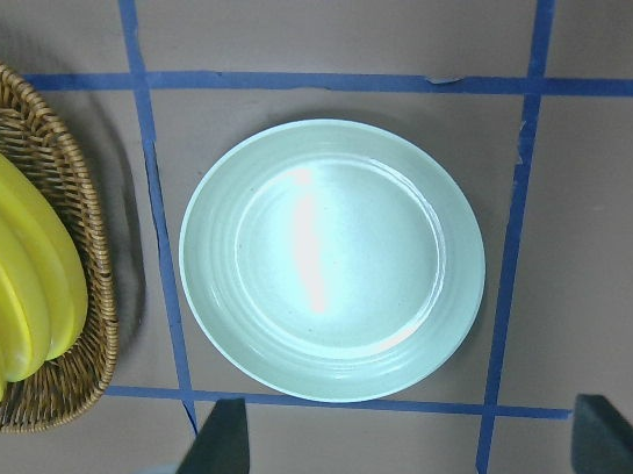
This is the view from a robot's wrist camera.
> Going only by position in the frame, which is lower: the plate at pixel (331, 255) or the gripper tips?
The gripper tips.
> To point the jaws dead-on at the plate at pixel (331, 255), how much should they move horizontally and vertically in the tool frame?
Left by 42 millimetres, then up by 11 millimetres.
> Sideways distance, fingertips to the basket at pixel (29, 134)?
Left by 230 millimetres.
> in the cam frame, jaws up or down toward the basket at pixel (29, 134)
Up.
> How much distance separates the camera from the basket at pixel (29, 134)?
340 millimetres.
